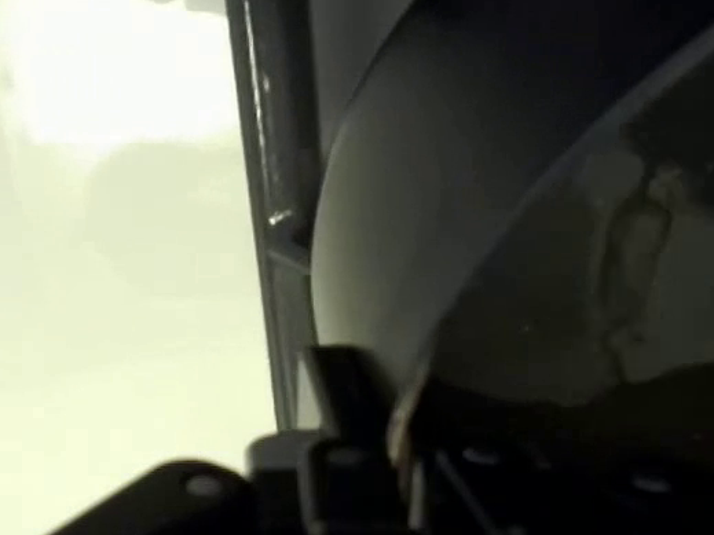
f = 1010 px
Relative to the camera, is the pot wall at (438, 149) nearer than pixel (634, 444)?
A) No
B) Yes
B) Yes
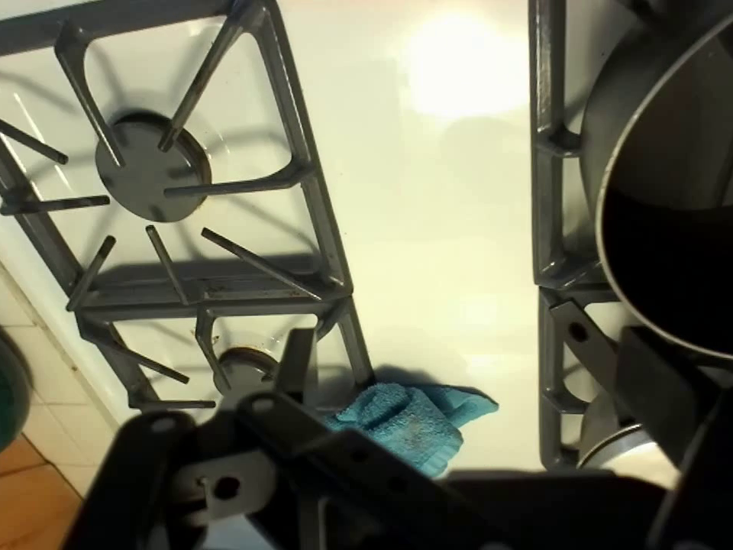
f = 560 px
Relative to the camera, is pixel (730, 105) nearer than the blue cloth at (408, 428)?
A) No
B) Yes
B) Yes
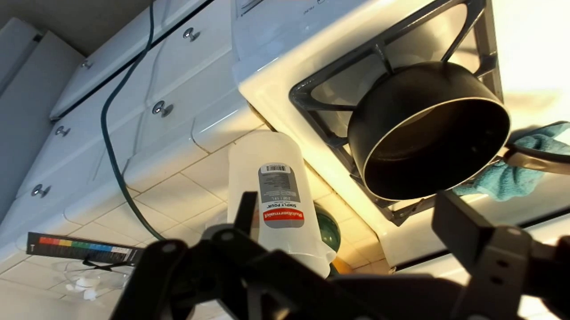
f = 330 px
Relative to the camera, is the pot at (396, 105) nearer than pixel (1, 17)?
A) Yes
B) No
A) Yes
